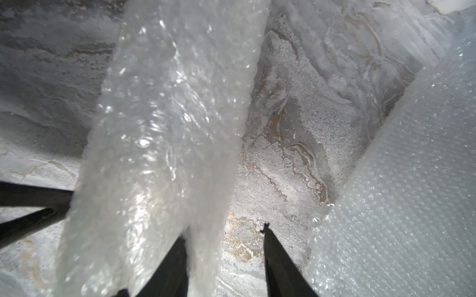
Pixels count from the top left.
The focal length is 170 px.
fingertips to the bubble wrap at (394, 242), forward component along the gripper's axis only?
85 mm

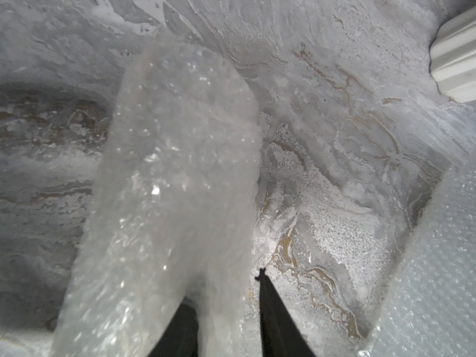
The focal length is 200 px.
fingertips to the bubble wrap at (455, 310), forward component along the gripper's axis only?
72 mm

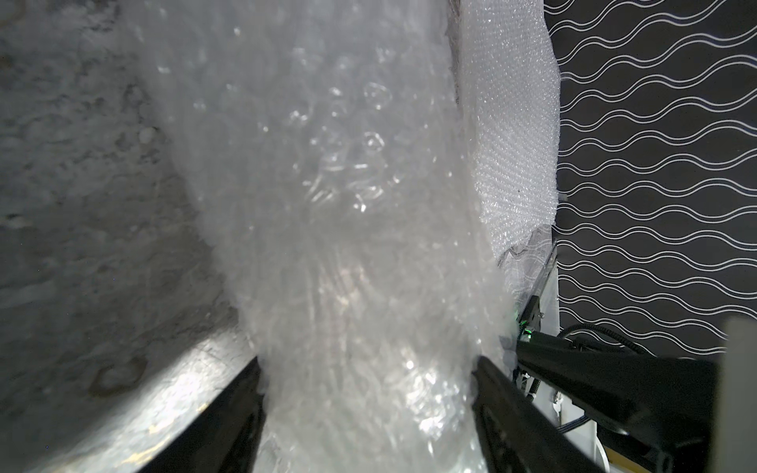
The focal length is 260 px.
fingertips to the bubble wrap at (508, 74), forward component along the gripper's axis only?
285 mm

